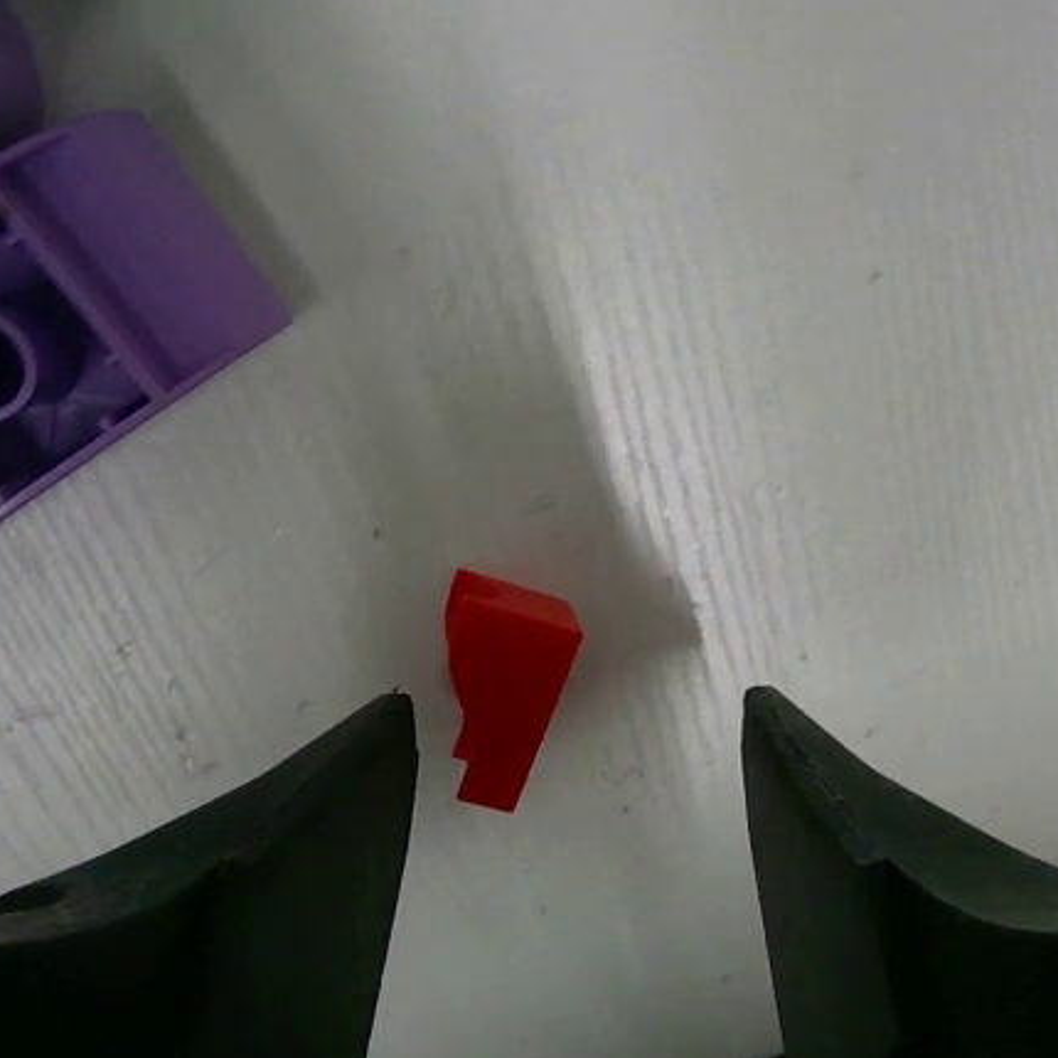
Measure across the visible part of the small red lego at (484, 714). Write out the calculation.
Real size: about 3.5 cm
Edges: (458, 797), (525, 586)
Apparent size = sqrt((525 - 458)^2 + (797 - 586)^2) = 221 px
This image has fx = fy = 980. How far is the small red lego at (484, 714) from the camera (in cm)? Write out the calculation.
Distance from the camera = focal length * real size / apparent size = 980 * 3.5 / 221 = 15.5 cm
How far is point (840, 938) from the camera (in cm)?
8.8
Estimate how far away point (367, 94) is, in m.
0.131
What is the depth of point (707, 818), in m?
0.178
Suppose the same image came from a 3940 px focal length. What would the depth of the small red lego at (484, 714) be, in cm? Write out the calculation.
Distance from the camera = focal length * real size / apparent size = 3940 * 3.5 / 221 = 62.4 cm
